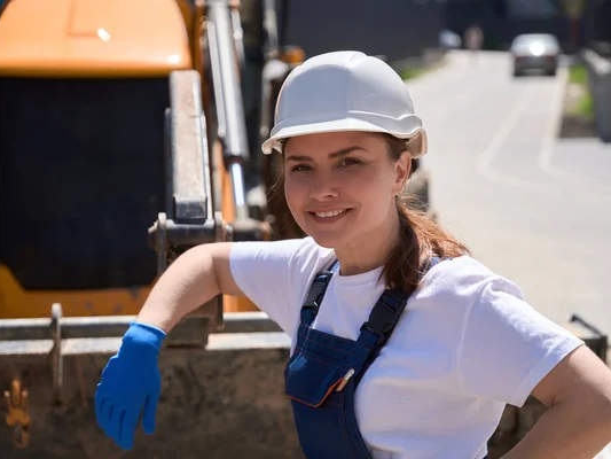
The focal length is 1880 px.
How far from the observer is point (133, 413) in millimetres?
4758

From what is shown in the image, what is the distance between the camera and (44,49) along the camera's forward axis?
878 centimetres

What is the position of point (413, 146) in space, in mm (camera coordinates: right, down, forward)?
(258, -199, 4498)

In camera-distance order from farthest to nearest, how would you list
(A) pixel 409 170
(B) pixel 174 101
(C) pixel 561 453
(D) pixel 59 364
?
1. (B) pixel 174 101
2. (D) pixel 59 364
3. (A) pixel 409 170
4. (C) pixel 561 453

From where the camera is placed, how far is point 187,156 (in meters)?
7.42

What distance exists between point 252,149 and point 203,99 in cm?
311

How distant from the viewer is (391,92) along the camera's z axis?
4295mm

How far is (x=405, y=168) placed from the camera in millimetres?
4430

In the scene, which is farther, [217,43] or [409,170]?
[217,43]

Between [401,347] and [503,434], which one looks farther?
[503,434]

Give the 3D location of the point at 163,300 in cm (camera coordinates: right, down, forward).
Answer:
(-38, 19, 503)

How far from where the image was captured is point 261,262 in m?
5.10

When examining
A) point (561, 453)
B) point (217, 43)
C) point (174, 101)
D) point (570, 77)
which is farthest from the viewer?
point (570, 77)

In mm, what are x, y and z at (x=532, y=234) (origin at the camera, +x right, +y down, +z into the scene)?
(2572, 58, 21310)

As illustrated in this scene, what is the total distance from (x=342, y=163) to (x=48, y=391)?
2147 mm

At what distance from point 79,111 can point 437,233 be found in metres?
4.38

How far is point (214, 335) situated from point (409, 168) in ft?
6.64

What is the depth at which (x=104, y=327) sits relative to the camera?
6.10 m

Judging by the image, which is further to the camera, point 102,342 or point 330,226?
point 102,342

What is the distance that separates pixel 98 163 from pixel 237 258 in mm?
3512

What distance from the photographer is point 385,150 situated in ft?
14.1

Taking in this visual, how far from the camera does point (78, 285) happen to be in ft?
27.7

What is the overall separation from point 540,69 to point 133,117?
69333 millimetres
